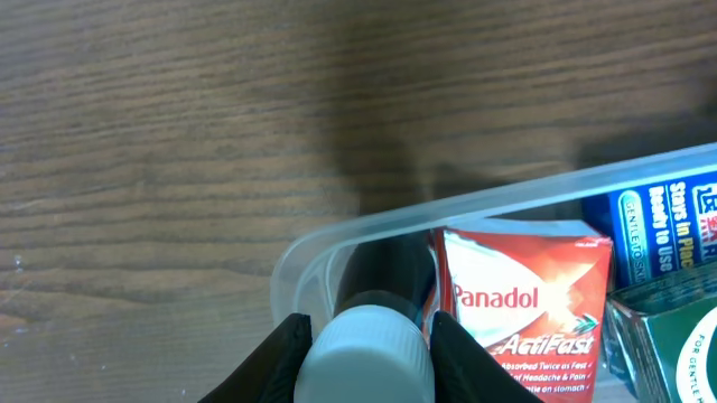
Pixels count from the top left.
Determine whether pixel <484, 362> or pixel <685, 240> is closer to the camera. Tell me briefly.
Of pixel <484, 362> and pixel <685, 240>, the lower depth value goes to pixel <484, 362>.

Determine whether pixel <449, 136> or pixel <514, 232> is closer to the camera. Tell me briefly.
Of pixel <449, 136> and pixel <514, 232>, the lower depth value goes to pixel <514, 232>.

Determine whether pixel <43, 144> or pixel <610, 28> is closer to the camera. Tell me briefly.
Of pixel <43, 144> and pixel <610, 28>, the lower depth value goes to pixel <610, 28>.

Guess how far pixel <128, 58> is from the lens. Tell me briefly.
In this image, the depth of pixel <128, 58> is roughly 19.9 centimeters.

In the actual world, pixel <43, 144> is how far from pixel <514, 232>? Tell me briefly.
The Euclidean distance from pixel <43, 144> to pixel <514, 232> measures 25.8 centimeters.

